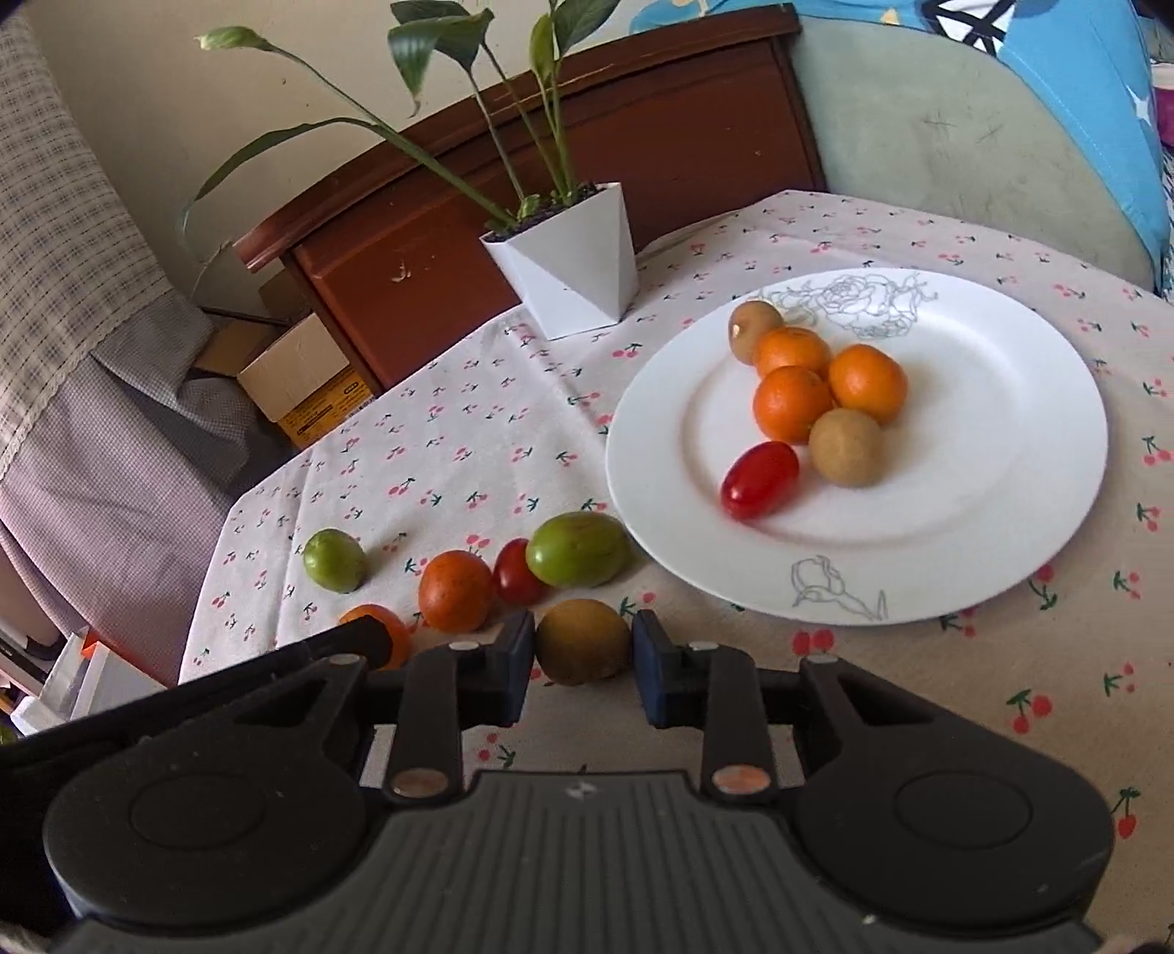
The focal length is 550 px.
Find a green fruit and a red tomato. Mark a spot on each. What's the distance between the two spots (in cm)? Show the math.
Green fruit: pixel (577, 548), depth ≈ 18.1 cm
Red tomato: pixel (760, 481), depth ≈ 17.0 cm
Gap in the image plane ≈ 6.3 cm
Depth gap = 18.1 - 17.0 = 1.1 cm
Distance = √(gap in the image plane² + depth gap²) = √(6.3² + 1.1²) = 6.4 cm
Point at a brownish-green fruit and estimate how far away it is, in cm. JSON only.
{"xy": [580, 641], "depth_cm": 13.4}
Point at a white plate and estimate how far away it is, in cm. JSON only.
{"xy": [996, 445], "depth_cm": 14.9}
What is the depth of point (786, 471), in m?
0.17
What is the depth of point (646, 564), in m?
0.19
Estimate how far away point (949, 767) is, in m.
0.05
